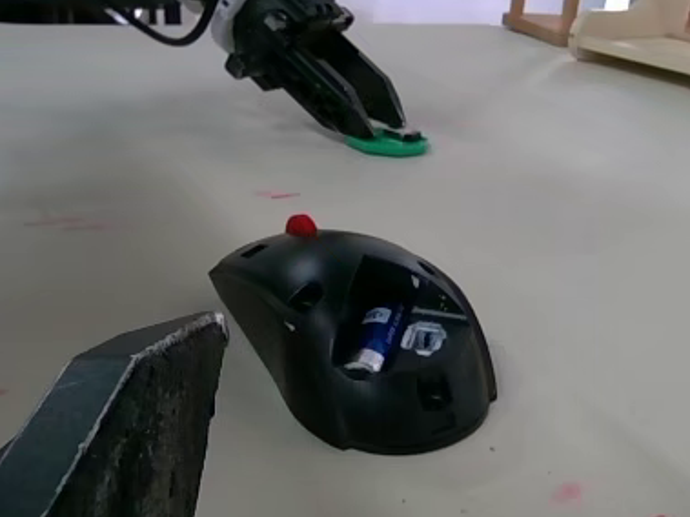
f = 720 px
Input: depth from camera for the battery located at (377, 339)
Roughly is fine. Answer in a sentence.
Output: Seen from the camera, the battery located at (377, 339) lies at a depth of 0.19 m.
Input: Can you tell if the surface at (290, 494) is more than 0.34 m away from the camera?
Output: nope
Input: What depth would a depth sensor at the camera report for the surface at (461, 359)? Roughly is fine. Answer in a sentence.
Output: The range from the camera to the surface at (461, 359) is 0.19 m.
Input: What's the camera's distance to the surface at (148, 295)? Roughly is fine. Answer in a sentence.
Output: From the viewpoint of this photo, the surface at (148, 295) is 0.25 m away.
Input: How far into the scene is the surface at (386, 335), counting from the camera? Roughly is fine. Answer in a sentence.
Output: From the viewpoint of this photo, the surface at (386, 335) is 0.19 m away.
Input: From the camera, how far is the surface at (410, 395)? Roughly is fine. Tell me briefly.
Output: The scene depth at the surface at (410, 395) is 0.18 m.
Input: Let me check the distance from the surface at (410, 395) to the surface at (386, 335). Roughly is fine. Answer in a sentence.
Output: The distance separating the surface at (410, 395) and the surface at (386, 335) is roughly 0.02 m.
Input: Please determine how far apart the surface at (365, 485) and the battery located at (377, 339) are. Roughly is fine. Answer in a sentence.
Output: The actual distance between the surface at (365, 485) and the battery located at (377, 339) is close to 0.04 m.
